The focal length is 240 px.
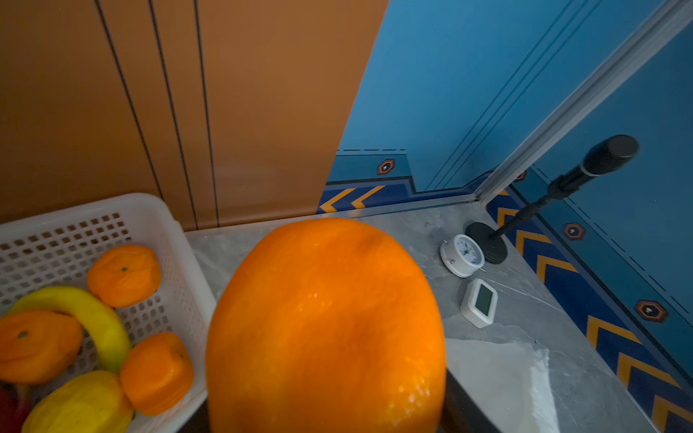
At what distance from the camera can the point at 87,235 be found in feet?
1.020

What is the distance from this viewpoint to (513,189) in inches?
29.08

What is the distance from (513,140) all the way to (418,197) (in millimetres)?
282

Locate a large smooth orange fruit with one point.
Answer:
(325, 326)

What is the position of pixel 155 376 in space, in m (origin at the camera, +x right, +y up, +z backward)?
(-0.187, -0.157, -0.248)

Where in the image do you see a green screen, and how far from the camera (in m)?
[481,301], 0.493 m

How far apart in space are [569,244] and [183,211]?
900 mm

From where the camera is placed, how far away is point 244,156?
37.3 centimetres

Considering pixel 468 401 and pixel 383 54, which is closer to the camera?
pixel 468 401

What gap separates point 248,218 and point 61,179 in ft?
0.832

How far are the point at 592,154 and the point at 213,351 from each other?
21.53 inches

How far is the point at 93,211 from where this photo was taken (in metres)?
0.299

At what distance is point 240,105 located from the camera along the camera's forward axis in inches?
12.26

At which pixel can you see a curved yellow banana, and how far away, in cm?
[100,316], 29.0 cm

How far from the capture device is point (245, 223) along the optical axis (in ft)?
1.587

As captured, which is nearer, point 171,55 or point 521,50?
point 171,55

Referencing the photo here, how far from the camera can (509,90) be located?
0.489 meters

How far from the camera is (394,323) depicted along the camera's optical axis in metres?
0.063

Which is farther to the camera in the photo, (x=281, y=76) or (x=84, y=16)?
(x=281, y=76)

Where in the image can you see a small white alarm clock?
[462, 254]

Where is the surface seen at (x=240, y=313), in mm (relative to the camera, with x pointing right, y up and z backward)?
(-26, -25, -65)
